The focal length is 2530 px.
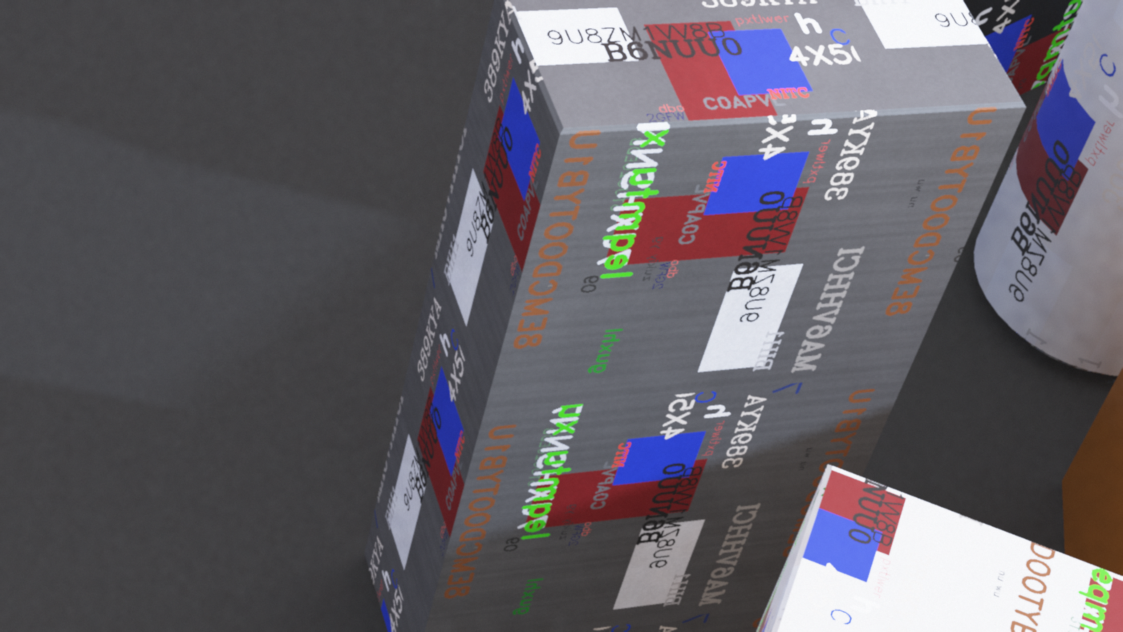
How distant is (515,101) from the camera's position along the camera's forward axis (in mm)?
460

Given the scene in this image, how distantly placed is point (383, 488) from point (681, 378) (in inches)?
3.63

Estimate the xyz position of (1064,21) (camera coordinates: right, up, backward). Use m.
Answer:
(0.147, 0.086, -0.738)

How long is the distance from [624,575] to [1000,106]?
0.142m

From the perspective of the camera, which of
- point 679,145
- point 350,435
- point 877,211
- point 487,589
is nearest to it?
point 679,145

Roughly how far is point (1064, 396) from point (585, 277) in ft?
0.779

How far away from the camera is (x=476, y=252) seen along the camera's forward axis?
1.603ft

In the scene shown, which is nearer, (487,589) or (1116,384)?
(487,589)

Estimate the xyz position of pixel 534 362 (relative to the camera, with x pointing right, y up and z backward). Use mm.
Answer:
(-5, -9, -485)

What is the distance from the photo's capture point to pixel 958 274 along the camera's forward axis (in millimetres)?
693

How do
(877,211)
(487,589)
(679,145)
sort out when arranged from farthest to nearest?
(487,589) > (877,211) > (679,145)

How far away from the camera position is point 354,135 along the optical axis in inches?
26.87

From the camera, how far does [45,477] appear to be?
58.2 centimetres

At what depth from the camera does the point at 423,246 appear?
2.161ft

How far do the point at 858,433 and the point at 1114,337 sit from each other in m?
0.149

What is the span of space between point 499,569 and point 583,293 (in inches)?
3.34

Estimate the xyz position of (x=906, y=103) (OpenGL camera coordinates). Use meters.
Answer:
(0.063, 0.039, -0.464)

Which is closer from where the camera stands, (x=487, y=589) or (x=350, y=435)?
(x=487, y=589)

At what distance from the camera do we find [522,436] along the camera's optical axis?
501 mm

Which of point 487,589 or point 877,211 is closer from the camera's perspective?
point 877,211

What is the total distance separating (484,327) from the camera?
0.488m

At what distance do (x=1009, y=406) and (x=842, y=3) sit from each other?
20.9 cm

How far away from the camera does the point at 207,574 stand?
572mm
